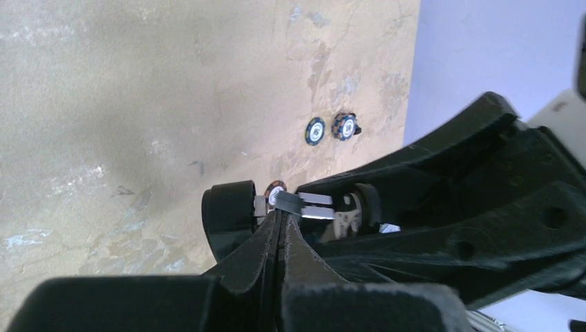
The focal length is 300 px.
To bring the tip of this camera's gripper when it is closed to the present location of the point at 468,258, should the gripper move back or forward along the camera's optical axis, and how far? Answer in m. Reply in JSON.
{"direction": "back", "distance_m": 0.031}

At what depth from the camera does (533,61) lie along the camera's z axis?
0.47 m

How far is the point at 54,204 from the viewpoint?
21.3cm

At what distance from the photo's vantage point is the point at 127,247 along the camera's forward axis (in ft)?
0.87

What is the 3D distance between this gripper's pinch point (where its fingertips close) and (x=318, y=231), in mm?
21

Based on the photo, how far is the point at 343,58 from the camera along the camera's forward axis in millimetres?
409

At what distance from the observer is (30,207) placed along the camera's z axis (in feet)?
0.67

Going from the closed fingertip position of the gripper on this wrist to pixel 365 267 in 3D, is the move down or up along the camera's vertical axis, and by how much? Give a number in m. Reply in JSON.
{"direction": "down", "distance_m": 0.024}

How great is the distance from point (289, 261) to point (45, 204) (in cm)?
21.6

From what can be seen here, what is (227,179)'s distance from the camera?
32.6 centimetres

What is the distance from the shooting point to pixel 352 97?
0.46 m

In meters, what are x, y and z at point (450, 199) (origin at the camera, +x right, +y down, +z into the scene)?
(0.086, 0.018, 0.167)

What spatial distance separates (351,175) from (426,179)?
0.04 m

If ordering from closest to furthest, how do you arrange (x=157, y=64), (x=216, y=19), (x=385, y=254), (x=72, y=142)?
(x=385, y=254)
(x=72, y=142)
(x=157, y=64)
(x=216, y=19)

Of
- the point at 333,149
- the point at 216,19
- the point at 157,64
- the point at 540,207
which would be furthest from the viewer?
the point at 333,149

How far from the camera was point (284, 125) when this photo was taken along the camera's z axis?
365 mm

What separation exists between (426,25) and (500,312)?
0.68 metres

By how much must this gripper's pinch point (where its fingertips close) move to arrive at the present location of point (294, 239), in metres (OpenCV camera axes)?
(0.007, 0.000, -0.046)

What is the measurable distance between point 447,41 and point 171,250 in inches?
22.34

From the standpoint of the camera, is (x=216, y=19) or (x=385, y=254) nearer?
(x=385, y=254)

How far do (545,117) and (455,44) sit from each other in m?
0.47

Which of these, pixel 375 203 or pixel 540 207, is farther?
pixel 375 203

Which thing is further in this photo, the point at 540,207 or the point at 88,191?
the point at 88,191

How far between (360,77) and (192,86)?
27.9cm

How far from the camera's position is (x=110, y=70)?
0.21 meters

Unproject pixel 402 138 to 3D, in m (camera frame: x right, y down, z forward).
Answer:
(0.234, -0.067, 0.663)

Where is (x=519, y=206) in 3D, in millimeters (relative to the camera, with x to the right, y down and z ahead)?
(85, 14, 112)
